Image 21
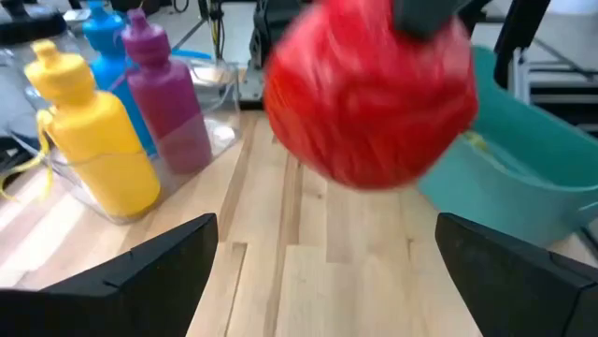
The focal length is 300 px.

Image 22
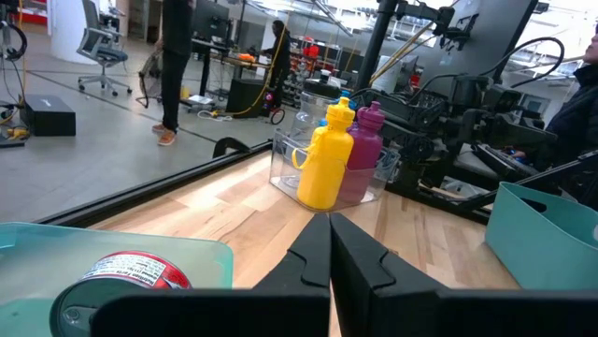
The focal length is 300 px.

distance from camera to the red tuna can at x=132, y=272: 189 millimetres
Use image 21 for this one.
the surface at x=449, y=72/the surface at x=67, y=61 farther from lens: the surface at x=67, y=61
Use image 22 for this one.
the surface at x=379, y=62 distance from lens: 1225 millimetres
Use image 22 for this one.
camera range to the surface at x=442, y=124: 670 millimetres
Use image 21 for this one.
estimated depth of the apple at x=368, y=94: 94 millimetres
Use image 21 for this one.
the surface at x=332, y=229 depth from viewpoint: 350 millimetres
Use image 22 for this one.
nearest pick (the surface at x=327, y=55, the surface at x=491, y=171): the surface at x=491, y=171
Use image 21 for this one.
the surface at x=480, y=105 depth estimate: 461 millimetres
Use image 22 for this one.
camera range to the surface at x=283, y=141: 563 millimetres
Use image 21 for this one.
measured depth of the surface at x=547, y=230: 270 millimetres
